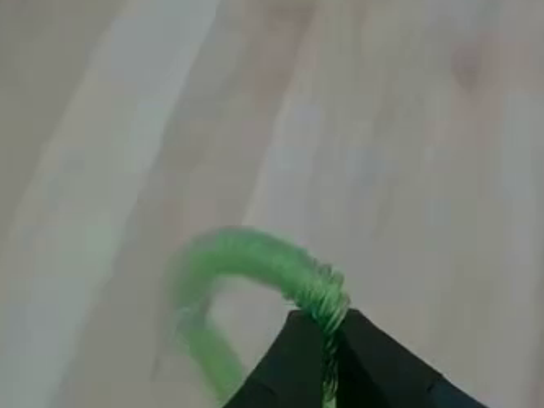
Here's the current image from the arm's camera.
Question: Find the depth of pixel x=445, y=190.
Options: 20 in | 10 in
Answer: 10 in

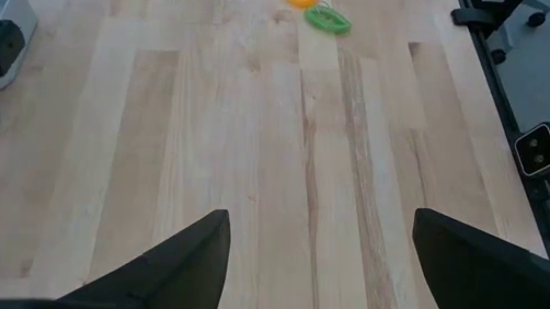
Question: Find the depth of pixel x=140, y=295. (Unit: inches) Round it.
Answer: 2 in

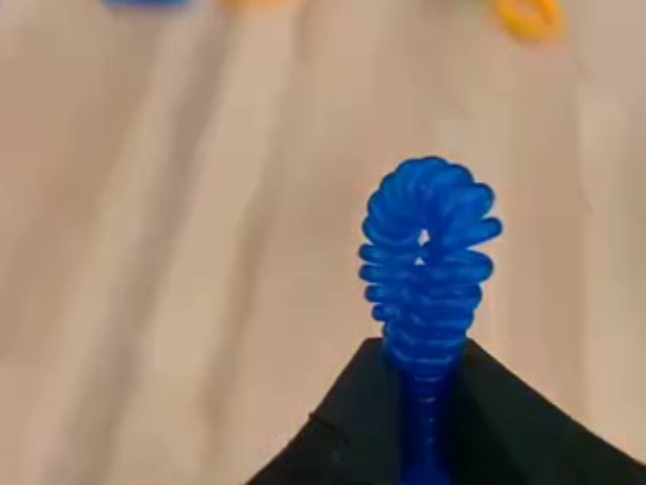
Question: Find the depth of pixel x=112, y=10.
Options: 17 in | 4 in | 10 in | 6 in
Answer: 17 in

